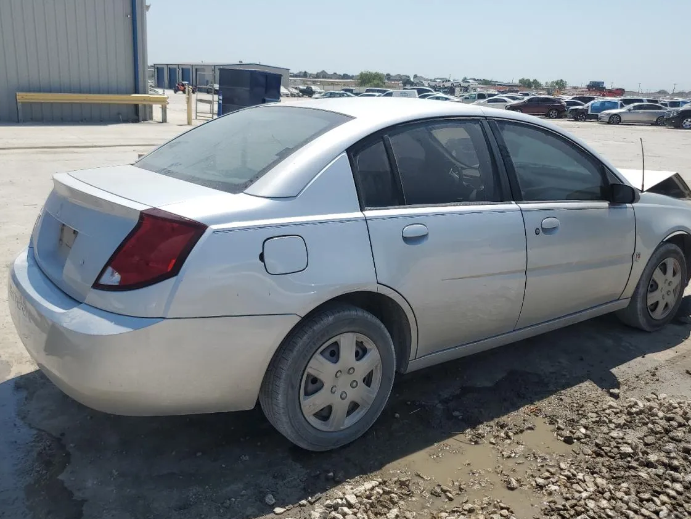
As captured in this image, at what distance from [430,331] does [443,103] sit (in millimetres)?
1360

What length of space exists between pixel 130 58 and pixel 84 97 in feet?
7.80

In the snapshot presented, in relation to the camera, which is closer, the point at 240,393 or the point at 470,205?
the point at 240,393

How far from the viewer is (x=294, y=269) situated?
273cm

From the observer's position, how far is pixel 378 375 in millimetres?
3169

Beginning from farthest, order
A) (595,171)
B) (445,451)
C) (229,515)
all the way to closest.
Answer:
1. (595,171)
2. (445,451)
3. (229,515)

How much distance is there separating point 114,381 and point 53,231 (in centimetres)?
97

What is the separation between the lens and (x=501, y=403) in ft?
12.0

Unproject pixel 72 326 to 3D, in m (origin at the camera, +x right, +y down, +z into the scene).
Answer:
(-1.10, 0.27, 2.59)

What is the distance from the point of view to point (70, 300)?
8.97ft

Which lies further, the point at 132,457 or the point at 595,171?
the point at 595,171

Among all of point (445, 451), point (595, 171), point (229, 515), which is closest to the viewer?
point (229, 515)

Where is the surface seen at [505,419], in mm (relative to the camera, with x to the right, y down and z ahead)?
(876, 879, 3479)

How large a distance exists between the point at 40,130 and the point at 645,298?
1746 cm

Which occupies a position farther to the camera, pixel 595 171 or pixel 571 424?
pixel 595 171

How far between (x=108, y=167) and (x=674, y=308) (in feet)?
13.8

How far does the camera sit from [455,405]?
362 cm

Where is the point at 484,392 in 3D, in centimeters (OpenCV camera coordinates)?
(83, 79, 378)

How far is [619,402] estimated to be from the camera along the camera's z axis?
369 cm

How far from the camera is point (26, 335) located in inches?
115

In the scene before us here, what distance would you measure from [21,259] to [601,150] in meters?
18.6

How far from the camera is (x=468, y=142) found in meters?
3.63

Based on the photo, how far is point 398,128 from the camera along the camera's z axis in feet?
10.9
